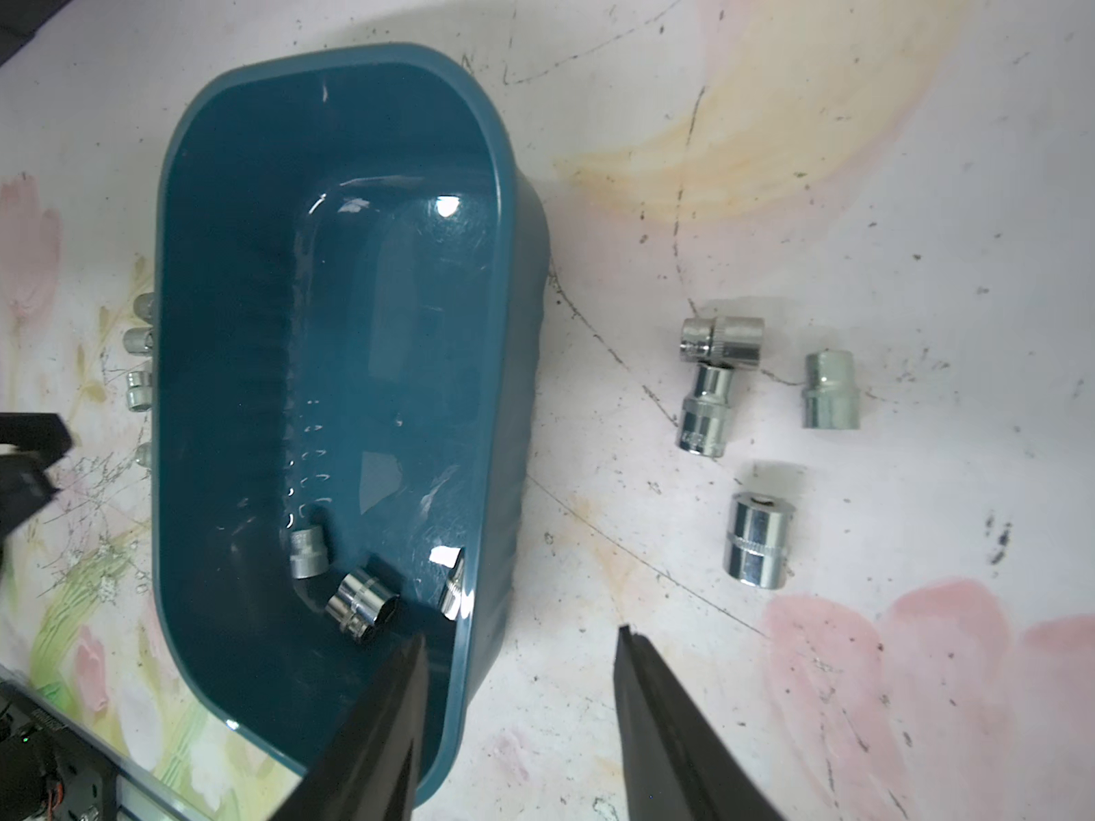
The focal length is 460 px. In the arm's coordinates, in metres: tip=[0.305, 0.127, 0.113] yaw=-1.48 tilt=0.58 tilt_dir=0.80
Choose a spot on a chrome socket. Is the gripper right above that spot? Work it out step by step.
Chrome socket: at (761, 514)
Spot straight below the gripper: (616, 526)
Gap right in the image ≈ 0.051 m
Gap up in the image ≈ 0.013 m
Image right, in the arm's axes = (cos(yaw), sin(yaw)) = (cos(-1.48), sin(-1.48)) = (0.091, -0.996)
Image up, in the arm's axes = (-sin(yaw), cos(yaw)) = (0.996, 0.091)
Move = gap right · image right + gap up · image up = 0.051 · (0.091, -0.996) + 0.013 · (0.996, 0.091) = (0.018, -0.050) m
Target = tip + move = (0.305, 0.127) + (0.018, -0.050) = (0.323, 0.077) m
Length of the move = √(0.018² + (-0.050)²) = 0.053 m
Lined up (within 0.02 m)? 0.053 ≥ 0.02, so no
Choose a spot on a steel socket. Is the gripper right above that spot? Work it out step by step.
Steel socket: at (701, 437)
Spot straight below the gripper: (616, 526)
Gap right in the image ≈ 0.033 m
Gap up in the image ≈ 0.037 m
Image right, in the arm's axes = (cos(yaw), sin(yaw)) = (cos(-1.48), sin(-1.48)) = (0.091, -0.996)
Image up, in the arm's axes = (-sin(yaw), cos(yaw)) = (0.996, 0.091)
Move = gap right · image right + gap up · image up = 0.033 · (0.091, -0.996) + 0.037 · (0.996, 0.091) = (0.040, -0.030) m
Target = tip + move = (0.305, 0.127) + (0.040, -0.030) = (0.345, 0.097) m
Length of the move = √(0.040² + (-0.030)²) = 0.050 m
Lined up (within 0.02 m)? 0.050 ≥ 0.02, so no
